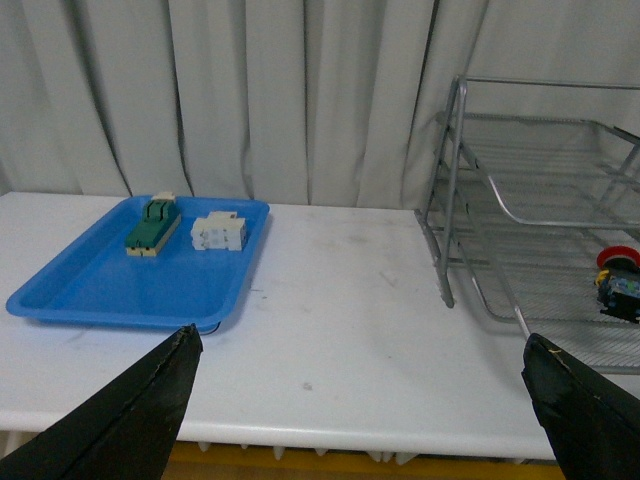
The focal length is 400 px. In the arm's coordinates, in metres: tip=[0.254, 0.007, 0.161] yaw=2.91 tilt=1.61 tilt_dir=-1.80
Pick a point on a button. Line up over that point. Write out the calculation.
Button: at (620, 285)
Going straight down, the gripper lands: below the image
Offset right in the image ≈ 0.276 m
Offset up in the image ≈ 0.227 m
Image right, in the arm's axes = (cos(yaw), sin(yaw)) = (cos(2.91), sin(2.91)) = (-0.973, 0.230)
Image up, in the arm's axes = (-sin(yaw), cos(yaw)) = (-0.230, -0.973)
Move = offset right · image right + offset up · image up = 0.276 · (-0.973, 0.230) + 0.227 · (-0.230, -0.973) = (-0.321, -0.157) m
New position = tip + move = (0.254, 0.007) + (-0.321, -0.157) = (-0.067, -0.150) m
Distance to move = √((-0.321)² + (-0.157)²) = 0.357 m
Lined up already (within 0.02 m)? 0.357 ≥ 0.02, so no
